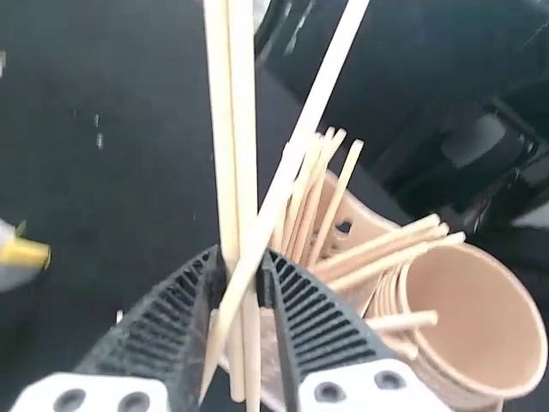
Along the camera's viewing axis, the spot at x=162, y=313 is 10 centimetres out.
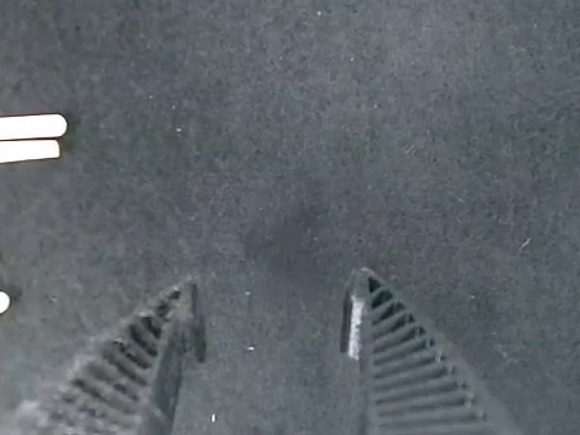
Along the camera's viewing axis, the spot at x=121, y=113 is 16 centimetres out.
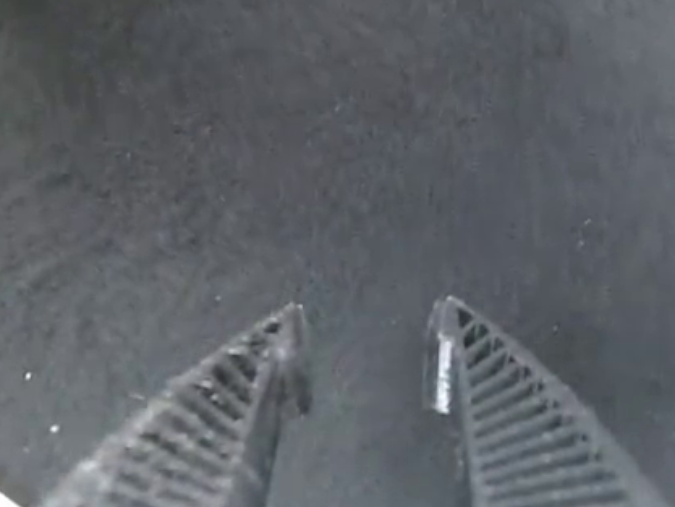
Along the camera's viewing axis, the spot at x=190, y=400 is 11 centimetres out.
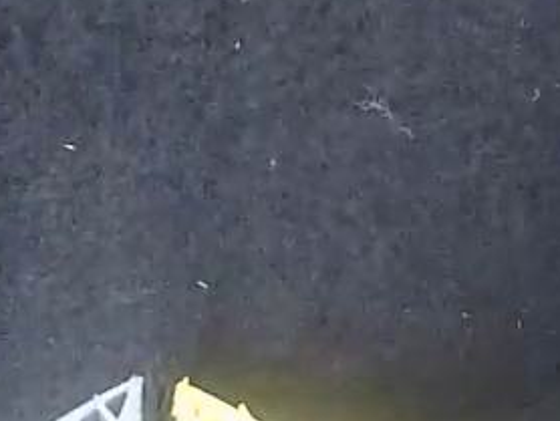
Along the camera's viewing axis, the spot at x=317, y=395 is 13 centimetres out.
